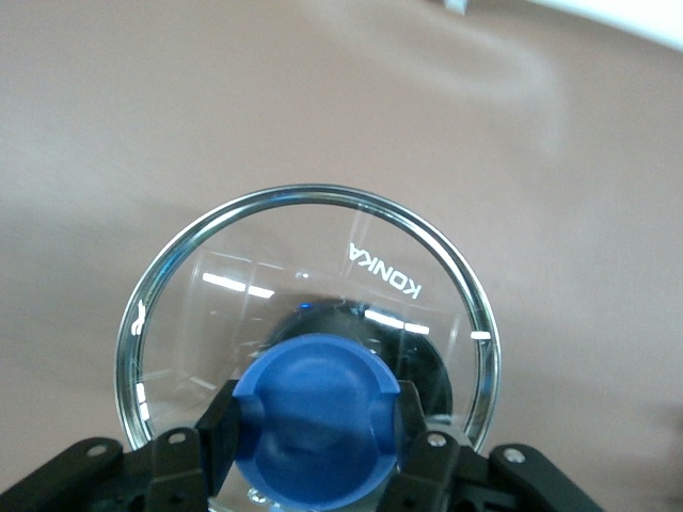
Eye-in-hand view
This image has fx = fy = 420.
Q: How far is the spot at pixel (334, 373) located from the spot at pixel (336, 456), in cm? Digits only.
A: 2.7
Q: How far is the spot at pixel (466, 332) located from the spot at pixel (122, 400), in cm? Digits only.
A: 15.8
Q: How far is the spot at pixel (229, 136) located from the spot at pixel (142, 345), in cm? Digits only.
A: 25.5
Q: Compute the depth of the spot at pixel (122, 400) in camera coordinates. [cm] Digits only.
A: 17.6
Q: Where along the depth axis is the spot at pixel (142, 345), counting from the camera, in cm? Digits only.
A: 17.7
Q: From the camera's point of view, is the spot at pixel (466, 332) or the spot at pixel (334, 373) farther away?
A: spot at pixel (466, 332)
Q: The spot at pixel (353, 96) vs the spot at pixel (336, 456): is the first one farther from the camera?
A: yes
